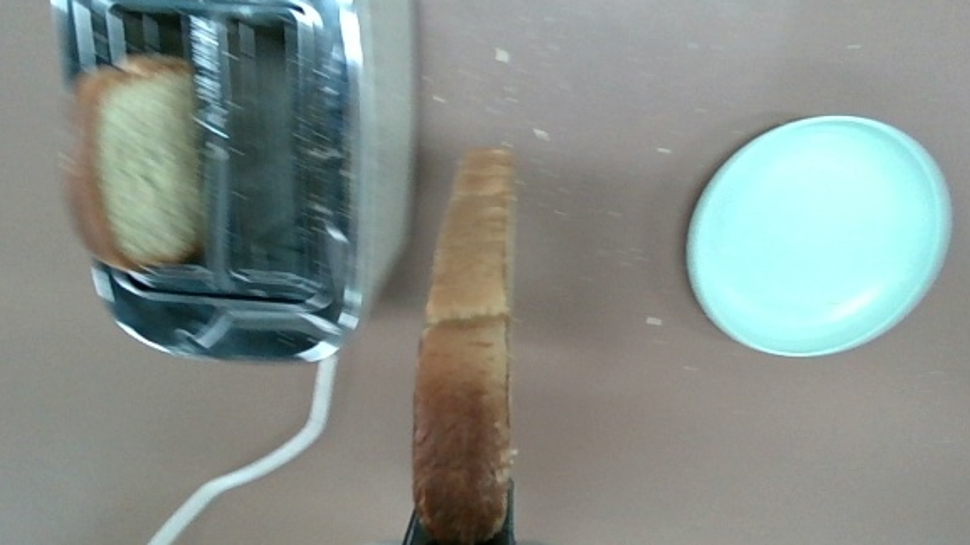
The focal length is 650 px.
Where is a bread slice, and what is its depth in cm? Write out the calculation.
Position in the image: (137, 164)
Edges: (127, 60), (139, 268)
Apparent span = sqrt((139 - 127)^2 + (268 - 60)^2) = 208 px
Actual span ≈ 10.3 cm
Distance from the camera = focal length * actual span / apparent span = 650 * 10.3 / 208 = 32.2 cm
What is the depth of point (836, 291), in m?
0.543
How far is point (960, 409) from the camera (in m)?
0.583
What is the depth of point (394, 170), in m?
0.436
